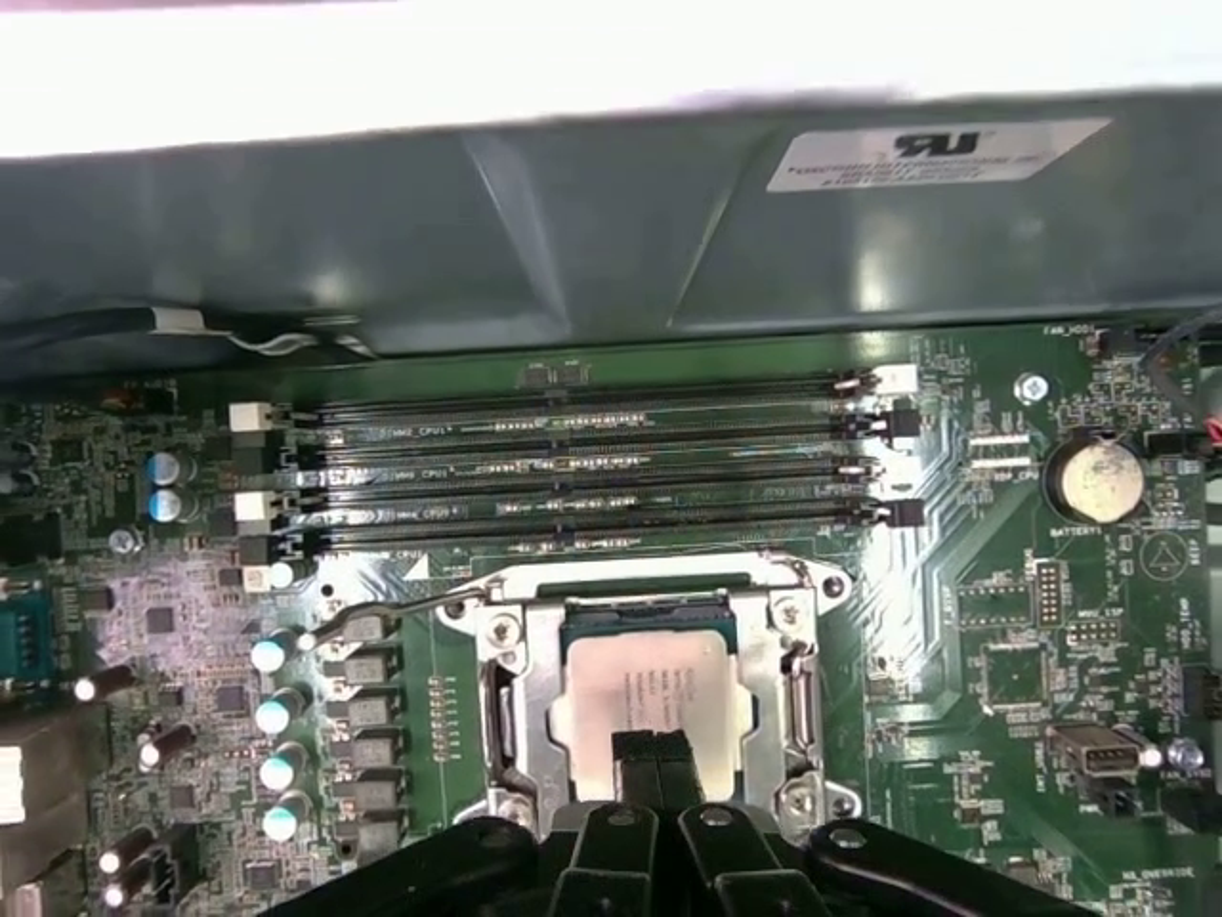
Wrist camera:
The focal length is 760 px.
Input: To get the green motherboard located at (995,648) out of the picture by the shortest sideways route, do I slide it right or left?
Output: right
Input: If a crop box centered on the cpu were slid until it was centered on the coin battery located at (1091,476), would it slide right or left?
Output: right
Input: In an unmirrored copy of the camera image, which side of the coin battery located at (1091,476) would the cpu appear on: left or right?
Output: left
